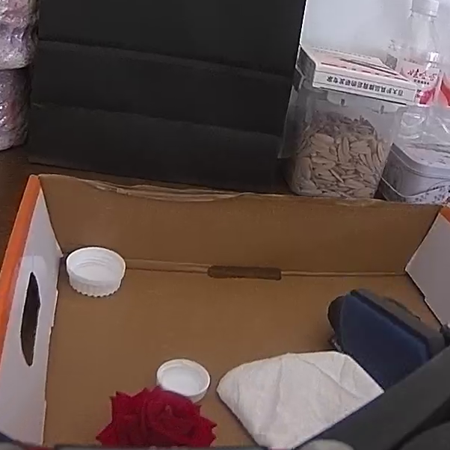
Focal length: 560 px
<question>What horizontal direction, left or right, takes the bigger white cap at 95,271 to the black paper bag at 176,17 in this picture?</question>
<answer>Right</answer>
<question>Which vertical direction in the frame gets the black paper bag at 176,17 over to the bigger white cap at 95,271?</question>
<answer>Down</answer>
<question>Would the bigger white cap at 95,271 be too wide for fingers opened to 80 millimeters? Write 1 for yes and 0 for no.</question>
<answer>0</answer>
